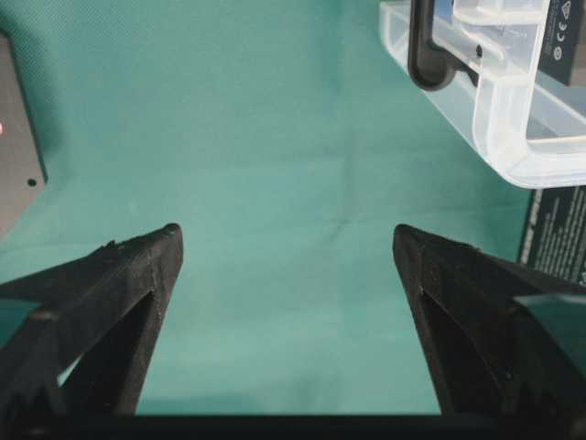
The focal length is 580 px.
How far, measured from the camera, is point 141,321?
0.14 meters

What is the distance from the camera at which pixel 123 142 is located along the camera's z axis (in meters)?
0.35

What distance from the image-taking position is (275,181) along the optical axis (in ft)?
1.24

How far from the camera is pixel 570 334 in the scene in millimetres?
90

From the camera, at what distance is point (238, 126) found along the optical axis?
35.5 cm

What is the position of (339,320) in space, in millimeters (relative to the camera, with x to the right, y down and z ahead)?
(42, 79, 443)

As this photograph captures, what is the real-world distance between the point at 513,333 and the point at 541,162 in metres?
0.13

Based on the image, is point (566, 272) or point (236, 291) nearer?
point (566, 272)

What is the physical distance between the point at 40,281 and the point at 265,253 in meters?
0.29

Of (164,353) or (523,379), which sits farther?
(164,353)

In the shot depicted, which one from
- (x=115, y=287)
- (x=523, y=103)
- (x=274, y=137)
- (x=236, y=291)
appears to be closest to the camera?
(x=115, y=287)

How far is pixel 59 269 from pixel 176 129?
0.788 ft

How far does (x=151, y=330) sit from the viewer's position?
0.464 feet

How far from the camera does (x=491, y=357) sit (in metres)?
0.10

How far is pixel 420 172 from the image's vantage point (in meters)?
0.39

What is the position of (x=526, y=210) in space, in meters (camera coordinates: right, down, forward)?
(0.172, -0.004, 0.413)

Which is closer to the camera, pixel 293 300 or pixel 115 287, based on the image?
pixel 115 287

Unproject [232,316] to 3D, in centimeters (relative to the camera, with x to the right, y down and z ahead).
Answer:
(-3.8, 7.3, 42.8)

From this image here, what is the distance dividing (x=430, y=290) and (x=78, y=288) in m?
0.08

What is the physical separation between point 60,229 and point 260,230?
0.13 metres

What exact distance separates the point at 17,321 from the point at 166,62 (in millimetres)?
260

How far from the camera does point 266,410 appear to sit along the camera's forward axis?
481 millimetres

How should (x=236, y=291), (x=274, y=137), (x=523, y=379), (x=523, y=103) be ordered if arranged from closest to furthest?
(x=523, y=379) < (x=523, y=103) < (x=274, y=137) < (x=236, y=291)
